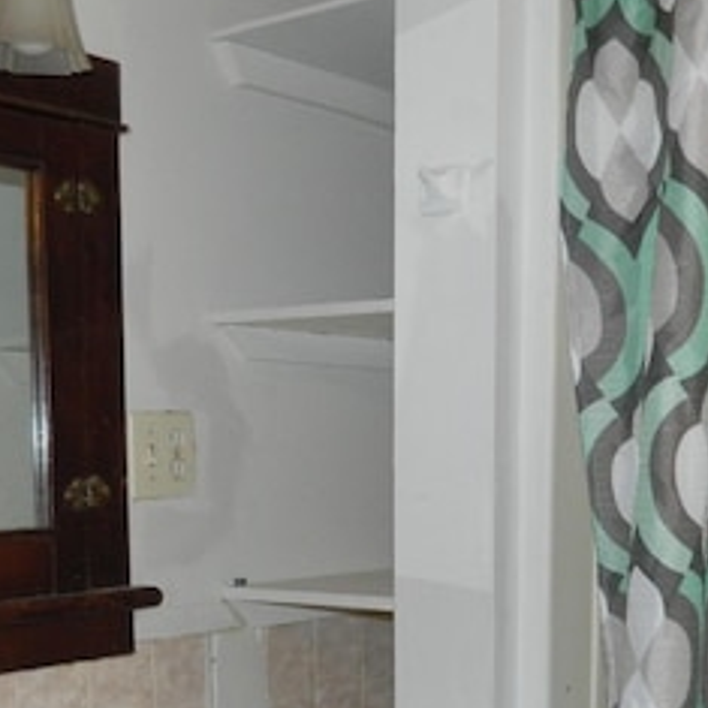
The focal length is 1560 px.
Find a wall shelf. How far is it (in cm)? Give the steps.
Position in the image: (320, 55)
Edges: (212, 49), (393, 58)
Size in the image = √((393 − 212)² + (58 − 49)²) = 181 px
Actual size ≈ 23.2 cm
Depth = focal length × actual size / size in the image = 1560 × 23.2 / 181 = 200.0 cm
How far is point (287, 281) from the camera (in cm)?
210.7
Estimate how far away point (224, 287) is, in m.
1.995
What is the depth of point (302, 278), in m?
2.134
